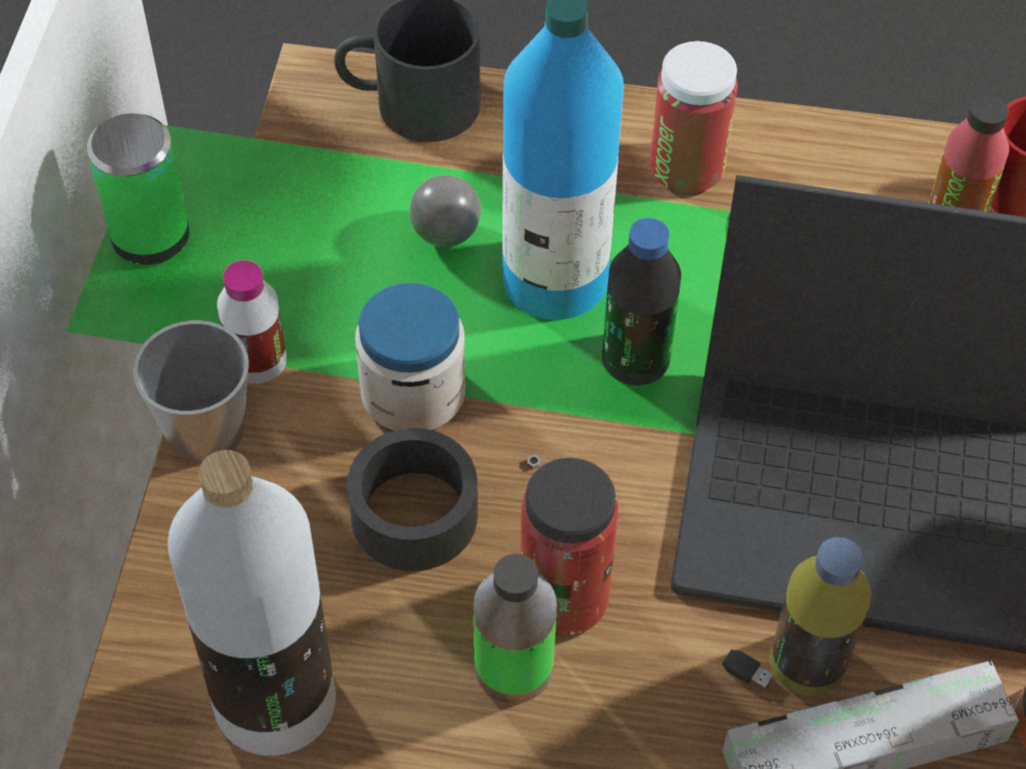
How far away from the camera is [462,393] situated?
4.938ft

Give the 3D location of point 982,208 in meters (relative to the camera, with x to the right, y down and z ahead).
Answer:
(0.389, -0.146, 1.580)

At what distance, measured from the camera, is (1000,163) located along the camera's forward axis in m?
1.538

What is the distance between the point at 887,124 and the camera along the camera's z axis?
66.63 inches

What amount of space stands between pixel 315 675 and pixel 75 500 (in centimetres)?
53.4

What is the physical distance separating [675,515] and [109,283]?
0.510 metres

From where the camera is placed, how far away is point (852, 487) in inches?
57.63

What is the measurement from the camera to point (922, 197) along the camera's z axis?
164.5cm

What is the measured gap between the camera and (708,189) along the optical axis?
1.648 m

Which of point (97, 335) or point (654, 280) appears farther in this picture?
point (97, 335)

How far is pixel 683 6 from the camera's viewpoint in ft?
9.130

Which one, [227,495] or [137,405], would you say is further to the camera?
[137,405]

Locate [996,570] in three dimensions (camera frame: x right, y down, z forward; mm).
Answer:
(361, 139, 1425)

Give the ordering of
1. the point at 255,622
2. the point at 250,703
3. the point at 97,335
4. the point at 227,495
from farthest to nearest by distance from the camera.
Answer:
the point at 97,335 → the point at 250,703 → the point at 255,622 → the point at 227,495

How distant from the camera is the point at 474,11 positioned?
9.099 ft

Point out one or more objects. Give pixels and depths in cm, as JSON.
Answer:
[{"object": "bottle", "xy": [514, 631], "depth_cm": 128.9}]

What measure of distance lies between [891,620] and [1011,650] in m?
0.090

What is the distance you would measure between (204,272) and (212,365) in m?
0.133
